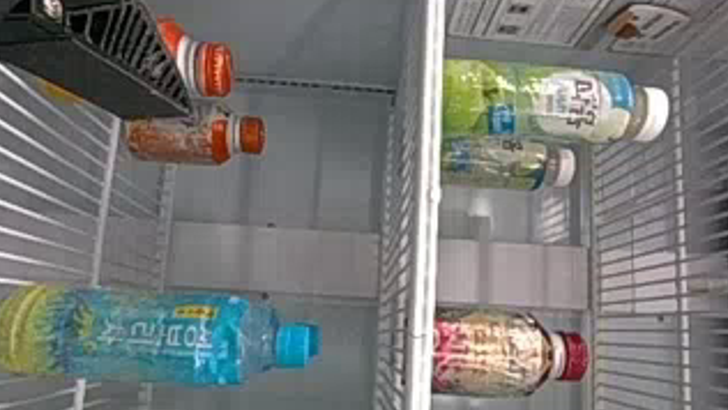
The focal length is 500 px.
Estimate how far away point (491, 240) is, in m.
0.682
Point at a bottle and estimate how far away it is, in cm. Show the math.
Position in the image: (123, 337)
Edges: (152, 380), (156, 292)
Size in pixels = sqrt((156 - 152)**2 + (380 - 292)**2) = 88 px
Physical size ~ 6.0 cm
Depth = focal length * physical size / size in pixels = 500 * 6.0 / 88 = 34.1 cm
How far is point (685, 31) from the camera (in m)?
0.494
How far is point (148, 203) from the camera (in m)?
0.637
